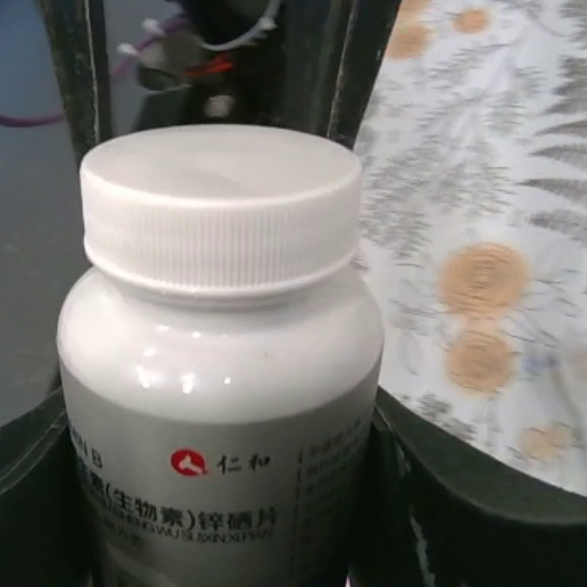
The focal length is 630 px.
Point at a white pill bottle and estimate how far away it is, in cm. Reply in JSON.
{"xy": [220, 339], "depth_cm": 8.4}
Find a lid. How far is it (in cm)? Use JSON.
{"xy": [223, 209], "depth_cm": 7.7}
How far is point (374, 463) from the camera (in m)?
0.103
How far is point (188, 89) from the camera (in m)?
0.460
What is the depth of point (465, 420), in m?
0.268
